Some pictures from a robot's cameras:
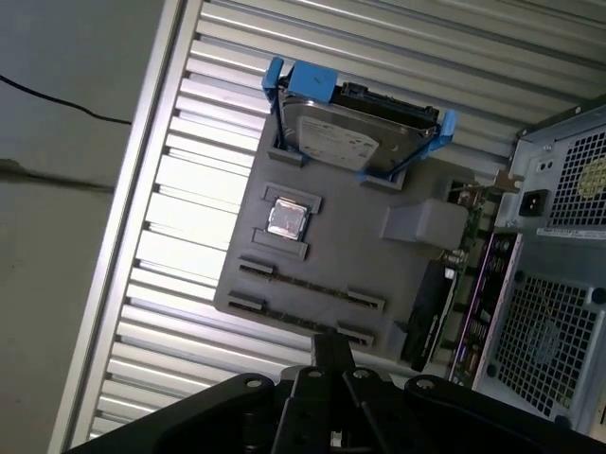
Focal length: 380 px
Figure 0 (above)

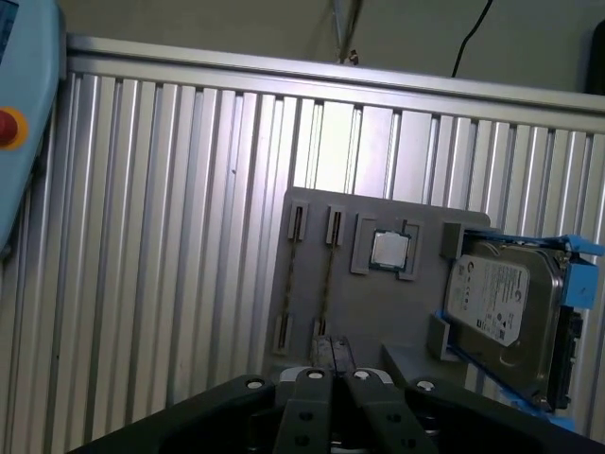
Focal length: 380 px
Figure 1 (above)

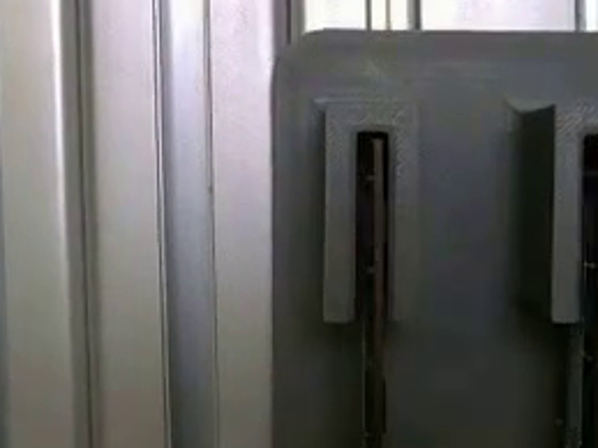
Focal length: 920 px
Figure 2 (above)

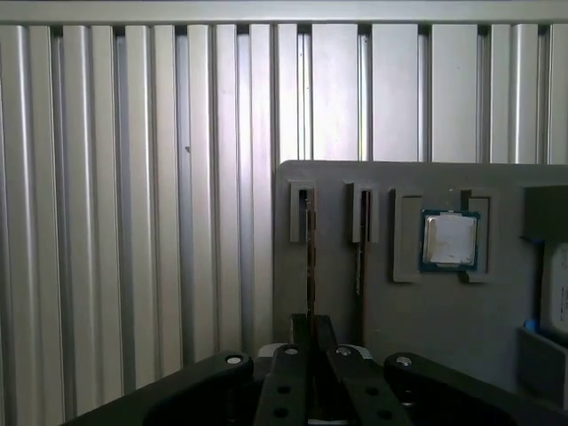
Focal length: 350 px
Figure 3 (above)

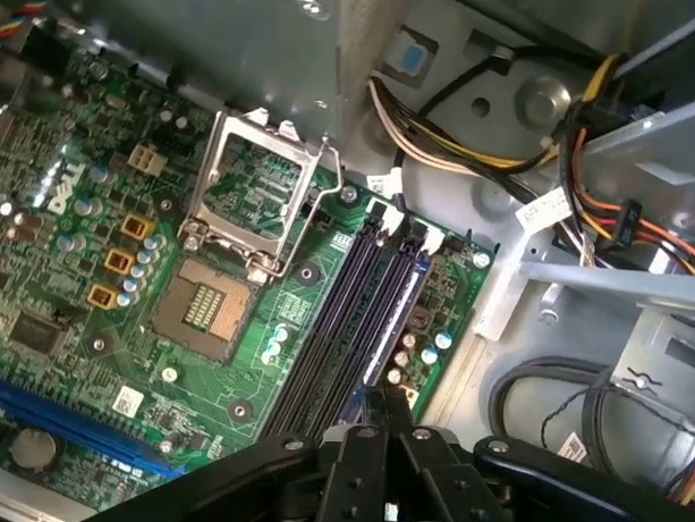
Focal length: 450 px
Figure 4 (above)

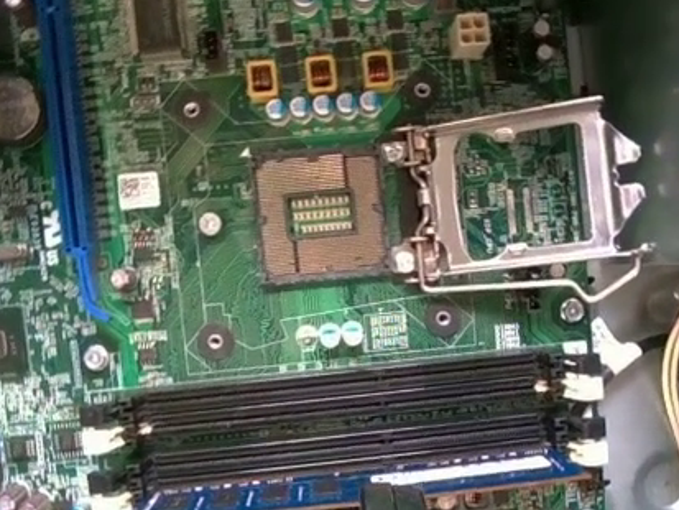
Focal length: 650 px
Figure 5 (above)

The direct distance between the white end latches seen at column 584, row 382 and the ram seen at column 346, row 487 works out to 0.080 meters.
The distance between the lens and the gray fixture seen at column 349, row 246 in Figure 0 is 0.369 meters.
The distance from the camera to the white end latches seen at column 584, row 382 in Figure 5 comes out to 0.196 meters.
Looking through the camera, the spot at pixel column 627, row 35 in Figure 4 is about 0.188 meters away.
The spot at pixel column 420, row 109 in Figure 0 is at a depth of 0.222 meters.
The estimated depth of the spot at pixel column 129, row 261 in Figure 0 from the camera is 0.374 meters.
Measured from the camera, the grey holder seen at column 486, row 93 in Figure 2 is 0.159 meters away.
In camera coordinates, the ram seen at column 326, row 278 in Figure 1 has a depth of 0.366 meters.
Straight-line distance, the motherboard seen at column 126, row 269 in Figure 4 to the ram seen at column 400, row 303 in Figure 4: 0.128 meters.
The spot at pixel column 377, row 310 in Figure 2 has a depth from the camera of 0.159 meters.
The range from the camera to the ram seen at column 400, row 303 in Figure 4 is 0.206 meters.
